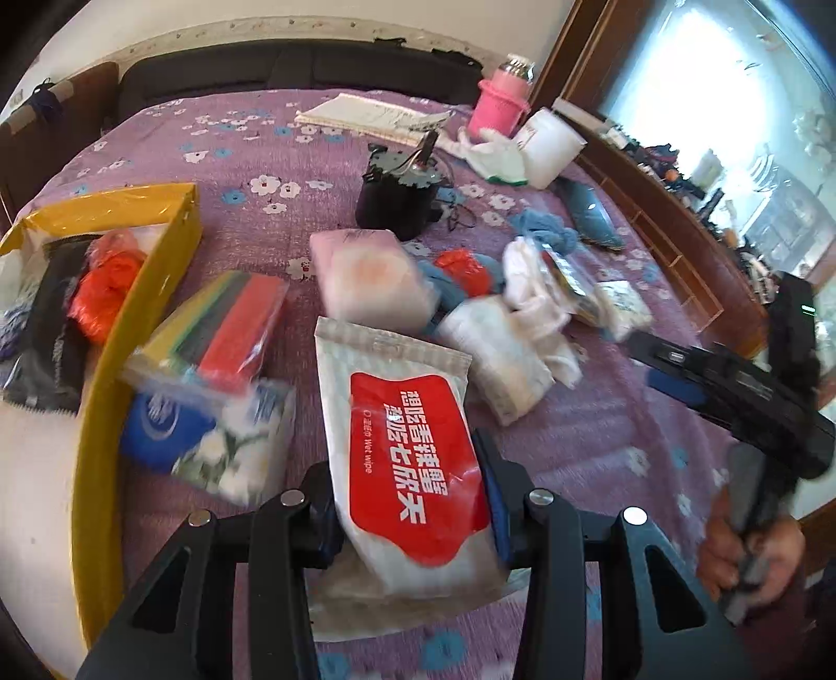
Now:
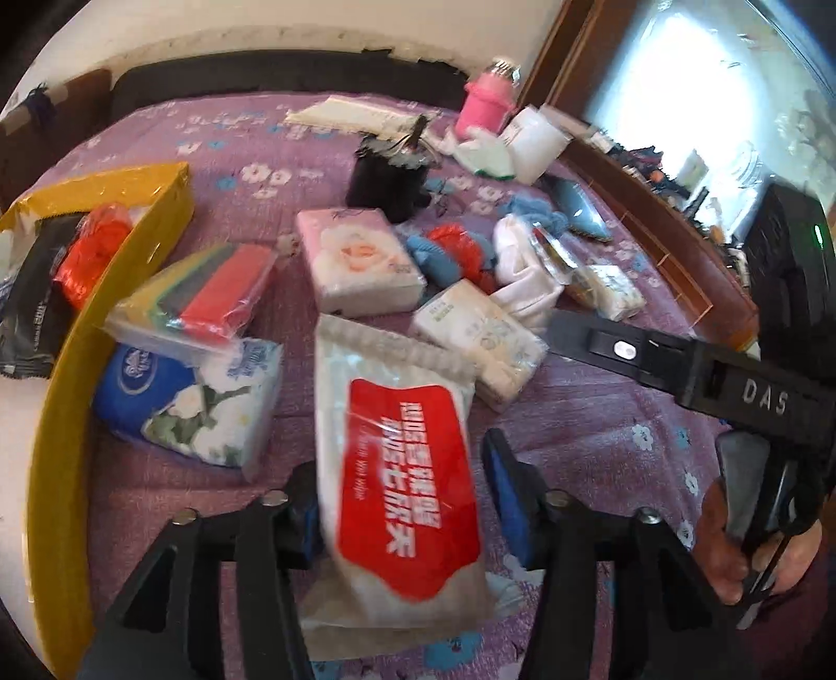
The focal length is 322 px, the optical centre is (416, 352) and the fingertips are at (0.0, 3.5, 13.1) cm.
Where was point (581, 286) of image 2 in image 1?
[588, 310]
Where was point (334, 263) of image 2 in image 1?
[345, 285]
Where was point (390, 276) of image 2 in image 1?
[400, 299]
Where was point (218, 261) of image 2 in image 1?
[230, 297]
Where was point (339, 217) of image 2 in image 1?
[350, 238]
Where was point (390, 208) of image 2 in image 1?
[400, 227]
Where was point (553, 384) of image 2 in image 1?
[555, 411]
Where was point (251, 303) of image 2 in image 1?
[264, 346]
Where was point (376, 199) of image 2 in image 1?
[388, 213]
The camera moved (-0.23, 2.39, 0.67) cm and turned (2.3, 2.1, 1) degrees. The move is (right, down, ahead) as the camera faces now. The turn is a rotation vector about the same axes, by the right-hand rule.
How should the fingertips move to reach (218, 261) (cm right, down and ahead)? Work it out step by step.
In image 1: (230, 297)
Lens distortion: too large to triangulate
Depth ≈ 12.8 cm
Right of the camera ≈ -9.5 cm
Down from the camera ≈ -4.3 cm
Offset = (right, down, depth) - fingertips = (-9.5, -4.3, 12.8) - (0.0, 3.5, 13.1) = (-9.5, -7.8, -0.3) cm
Between the fingers? no
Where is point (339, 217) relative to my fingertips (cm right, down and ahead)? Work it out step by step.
In image 1: (350, 238)
Lens distortion: too large to triangulate
Depth ≈ 17.9 cm
Right of the camera ≈ -4.7 cm
Down from the camera ≈ -8.2 cm
Offset = (right, down, depth) - fingertips = (-4.7, -8.2, 17.9) - (0.0, 3.5, 13.1) = (-4.7, -11.7, 4.8) cm
Between the fingers? no
